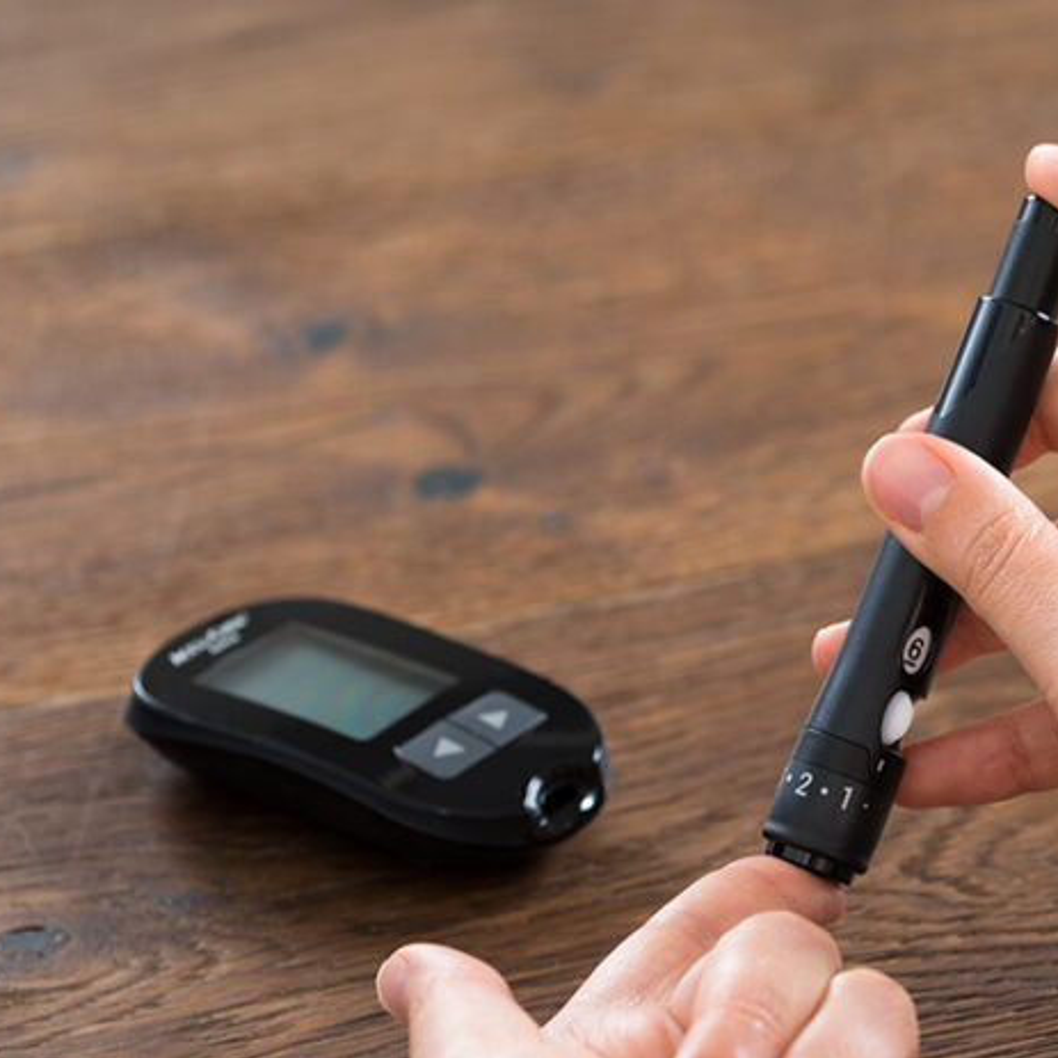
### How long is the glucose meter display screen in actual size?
4.2 cm

